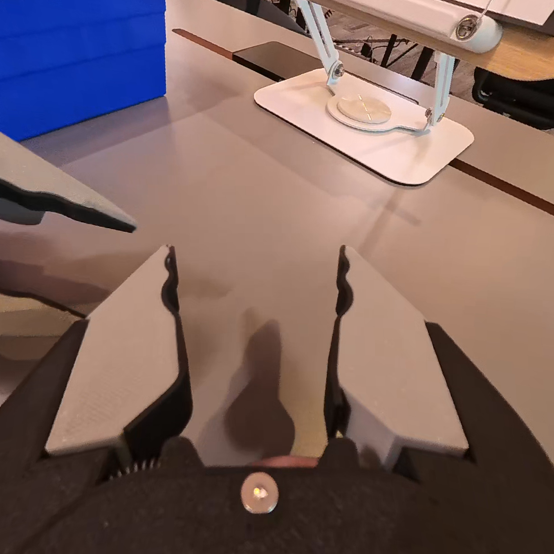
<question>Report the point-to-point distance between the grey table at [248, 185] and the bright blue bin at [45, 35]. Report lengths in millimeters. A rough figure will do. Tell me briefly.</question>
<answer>~196 millimetres</answer>
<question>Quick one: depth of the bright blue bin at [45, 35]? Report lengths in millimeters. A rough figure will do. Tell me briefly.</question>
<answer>It's about 237 millimetres away.</answer>
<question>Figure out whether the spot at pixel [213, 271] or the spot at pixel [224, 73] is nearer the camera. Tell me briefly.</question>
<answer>Should be the spot at pixel [213, 271].</answer>
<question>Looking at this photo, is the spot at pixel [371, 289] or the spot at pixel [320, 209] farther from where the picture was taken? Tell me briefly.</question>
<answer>The more distant is the spot at pixel [320, 209].</answer>
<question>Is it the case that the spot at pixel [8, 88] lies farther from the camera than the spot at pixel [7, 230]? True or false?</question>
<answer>True</answer>
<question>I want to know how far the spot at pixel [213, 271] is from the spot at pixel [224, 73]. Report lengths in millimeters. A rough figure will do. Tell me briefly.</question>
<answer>They're about 329 millimetres apart.</answer>
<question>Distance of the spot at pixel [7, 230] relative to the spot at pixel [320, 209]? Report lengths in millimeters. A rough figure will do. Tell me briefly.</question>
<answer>Approximately 235 millimetres.</answer>
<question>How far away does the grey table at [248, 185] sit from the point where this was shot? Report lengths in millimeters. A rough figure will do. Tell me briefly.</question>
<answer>Looks like 277 millimetres.</answer>
